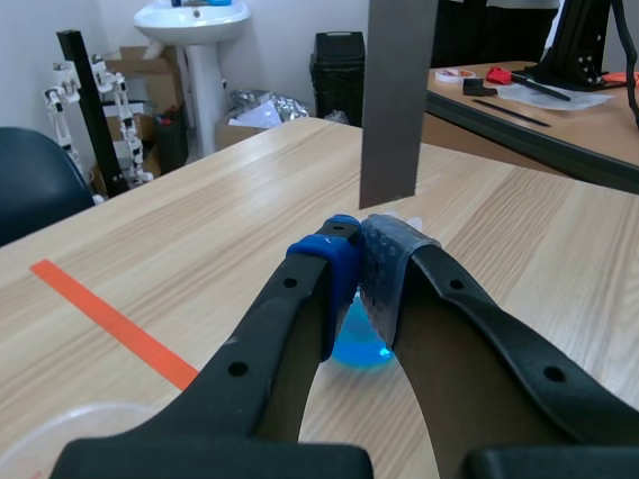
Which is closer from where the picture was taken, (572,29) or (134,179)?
(572,29)

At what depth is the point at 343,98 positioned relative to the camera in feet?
8.18

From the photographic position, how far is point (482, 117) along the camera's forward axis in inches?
32.45

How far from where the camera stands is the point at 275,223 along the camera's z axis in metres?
0.53

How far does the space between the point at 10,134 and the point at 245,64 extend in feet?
7.24

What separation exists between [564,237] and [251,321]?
20.11 inches

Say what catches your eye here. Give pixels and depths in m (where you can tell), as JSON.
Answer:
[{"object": "plate", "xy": [393, 89], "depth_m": 0.244}, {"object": "blue beaker", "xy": [356, 346]}]

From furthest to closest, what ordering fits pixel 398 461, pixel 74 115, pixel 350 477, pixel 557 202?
pixel 74 115
pixel 557 202
pixel 398 461
pixel 350 477

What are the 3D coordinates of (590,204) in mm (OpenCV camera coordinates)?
(347, -45, 564)

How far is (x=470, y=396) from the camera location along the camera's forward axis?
0.08 metres

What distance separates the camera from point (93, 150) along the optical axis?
1.90 meters

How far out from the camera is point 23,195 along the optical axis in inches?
24.01

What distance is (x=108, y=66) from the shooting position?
2.30 metres

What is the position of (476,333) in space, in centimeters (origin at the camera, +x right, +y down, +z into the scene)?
(2.7, 1.6, 7.7)

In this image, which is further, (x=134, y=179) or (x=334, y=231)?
(x=134, y=179)

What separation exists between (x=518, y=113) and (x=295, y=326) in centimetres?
86.9

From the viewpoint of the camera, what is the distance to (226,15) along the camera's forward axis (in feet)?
7.68
